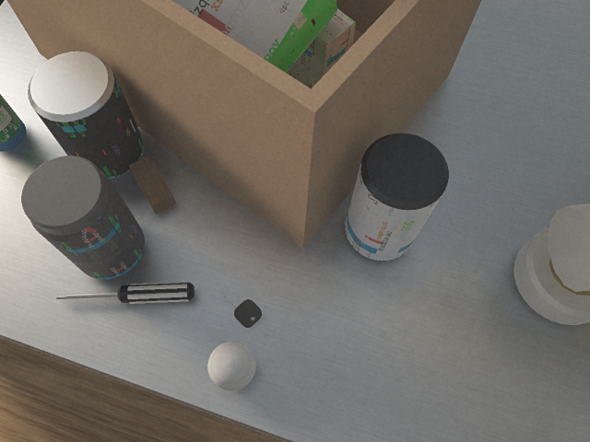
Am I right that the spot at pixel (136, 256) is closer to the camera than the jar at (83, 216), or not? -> No.
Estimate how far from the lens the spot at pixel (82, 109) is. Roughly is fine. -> Approximately 431 millimetres.
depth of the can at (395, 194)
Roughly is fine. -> Approximately 390 millimetres.
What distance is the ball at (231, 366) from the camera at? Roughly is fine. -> Approximately 419 millimetres.
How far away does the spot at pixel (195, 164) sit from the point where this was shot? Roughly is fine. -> Approximately 521 millimetres.
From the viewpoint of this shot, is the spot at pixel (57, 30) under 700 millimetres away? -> Yes.
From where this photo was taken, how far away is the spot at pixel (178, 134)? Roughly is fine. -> Approximately 488 millimetres.
